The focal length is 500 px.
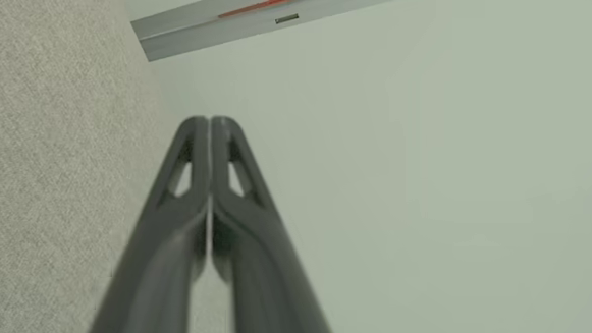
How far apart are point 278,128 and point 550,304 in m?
0.709

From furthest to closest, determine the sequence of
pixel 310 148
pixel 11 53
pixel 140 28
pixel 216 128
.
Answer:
pixel 310 148
pixel 140 28
pixel 11 53
pixel 216 128

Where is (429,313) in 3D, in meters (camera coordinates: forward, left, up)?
(1.173, -0.275, -0.308)

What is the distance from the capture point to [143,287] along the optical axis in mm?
64

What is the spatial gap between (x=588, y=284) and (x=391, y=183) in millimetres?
485

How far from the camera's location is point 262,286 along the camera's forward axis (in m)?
0.068

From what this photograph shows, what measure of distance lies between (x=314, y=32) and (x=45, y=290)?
1.997 feet

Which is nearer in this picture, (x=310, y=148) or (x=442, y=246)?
(x=310, y=148)

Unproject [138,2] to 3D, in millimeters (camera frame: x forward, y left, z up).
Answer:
(701, 234, 247)

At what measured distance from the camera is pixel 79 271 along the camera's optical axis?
260 millimetres

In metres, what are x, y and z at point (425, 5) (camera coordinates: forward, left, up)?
(0.745, -0.185, 0.234)

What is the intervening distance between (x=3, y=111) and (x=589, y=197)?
3.299 ft

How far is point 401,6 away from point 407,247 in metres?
0.497

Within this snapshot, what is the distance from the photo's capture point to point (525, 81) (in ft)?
2.730

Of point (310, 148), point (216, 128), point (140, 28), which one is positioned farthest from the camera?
point (310, 148)

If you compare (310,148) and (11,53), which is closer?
(11,53)

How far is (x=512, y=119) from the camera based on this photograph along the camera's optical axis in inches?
34.39

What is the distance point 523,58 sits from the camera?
0.807 metres

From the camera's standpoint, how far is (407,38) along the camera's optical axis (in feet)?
2.539

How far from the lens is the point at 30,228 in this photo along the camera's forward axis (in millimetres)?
224

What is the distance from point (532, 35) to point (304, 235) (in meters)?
0.516

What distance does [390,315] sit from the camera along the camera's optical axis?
3.856ft

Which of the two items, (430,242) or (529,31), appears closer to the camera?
(529,31)
